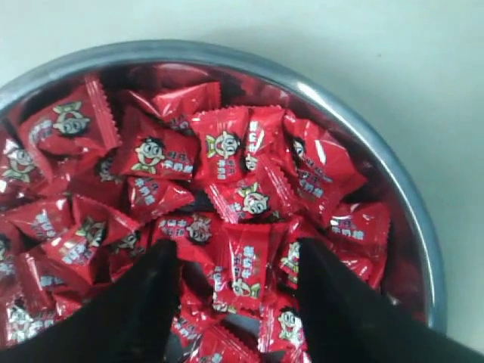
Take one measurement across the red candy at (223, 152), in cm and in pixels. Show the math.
True span: about 3.5 cm
Edge pixels: (219, 109), (226, 182)
Apparent span = sqrt((226 - 219)^2 + (182 - 109)^2) = 73 px
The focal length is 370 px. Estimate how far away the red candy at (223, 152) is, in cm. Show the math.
Distance = focal length * true span / apparent span = 370 * 3.5 / 73 = 17.7 cm
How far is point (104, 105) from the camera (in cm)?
15.2
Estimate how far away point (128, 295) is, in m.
0.081
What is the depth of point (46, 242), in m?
0.170
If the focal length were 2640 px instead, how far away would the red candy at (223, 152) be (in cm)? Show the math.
Distance = focal length * true span / apparent span = 2640 * 3.5 / 73 = 126.6 cm
